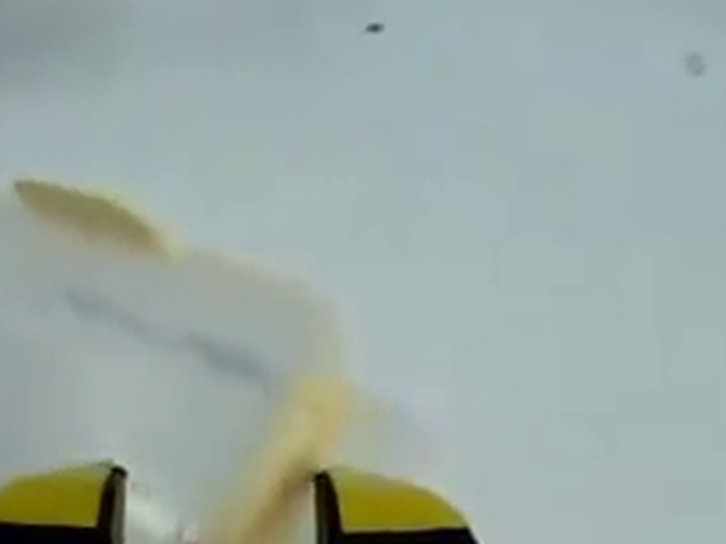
The spot at x=374, y=396 appears at a camera distance of 21.3 centimetres.
Straight-line distance, the spot at x=508, y=4 to the spot at x=374, y=396: 28.7 centimetres.
Of the spot at x=508, y=4 and the spot at x=427, y=133, the one in front from the camera's view is the spot at x=427, y=133.
The spot at x=505, y=458 has a depth from the camera of 19.3 centimetres.
In the real scene, the spot at x=707, y=301 and the spot at x=427, y=133 are separated by 16.0 centimetres, point to point.
